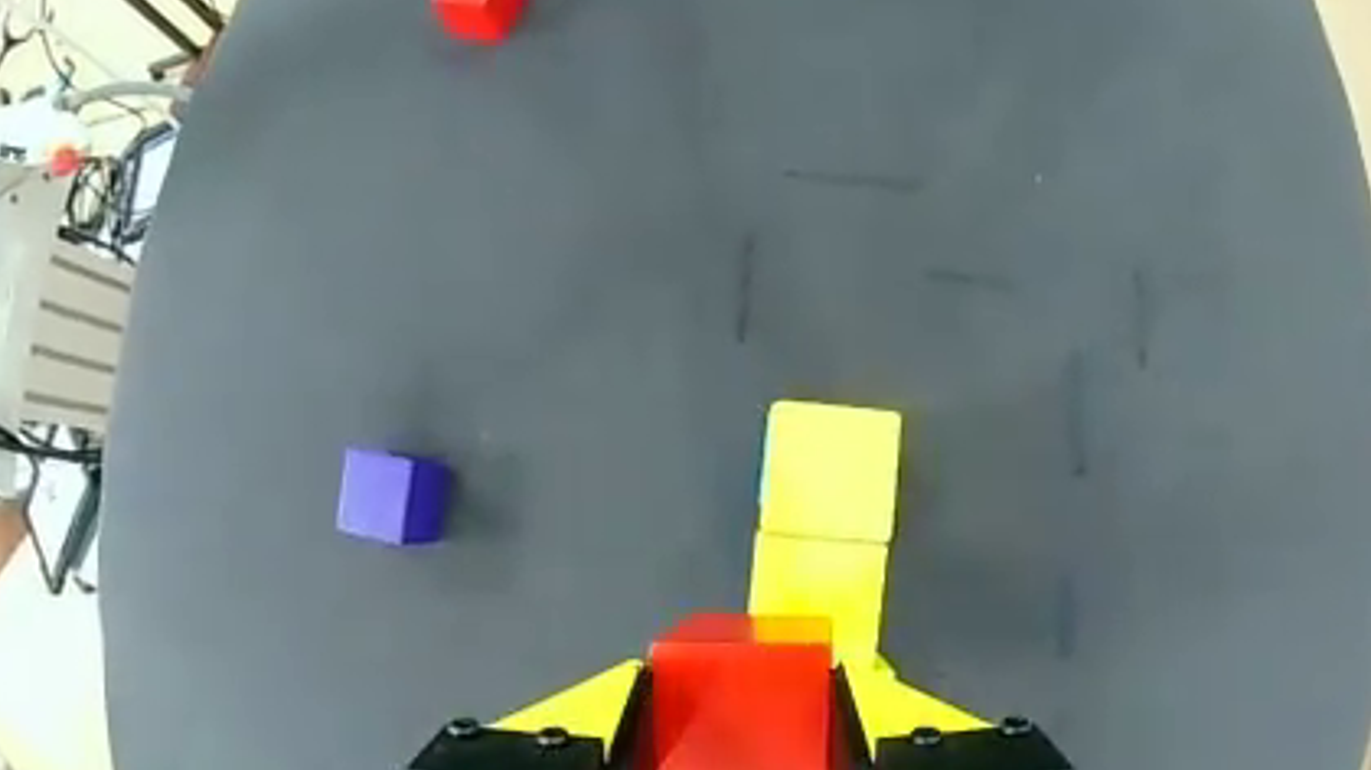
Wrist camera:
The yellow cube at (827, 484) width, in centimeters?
Around 3.0 cm.
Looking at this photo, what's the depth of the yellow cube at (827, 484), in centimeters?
Around 15.4 cm.
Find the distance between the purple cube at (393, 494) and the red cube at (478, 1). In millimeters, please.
Around 204 mm.
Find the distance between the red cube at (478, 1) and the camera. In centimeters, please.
Around 23.4 cm.
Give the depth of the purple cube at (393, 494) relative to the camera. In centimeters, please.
Around 21.0 cm.
